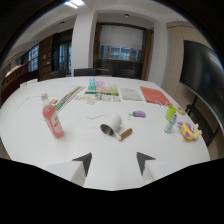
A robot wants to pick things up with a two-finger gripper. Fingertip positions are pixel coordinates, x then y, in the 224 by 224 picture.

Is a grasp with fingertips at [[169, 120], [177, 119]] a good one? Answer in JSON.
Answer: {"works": true}

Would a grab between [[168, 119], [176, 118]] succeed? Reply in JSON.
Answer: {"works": true}

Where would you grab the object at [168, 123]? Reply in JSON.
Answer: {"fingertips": [[169, 115], [176, 124]]}

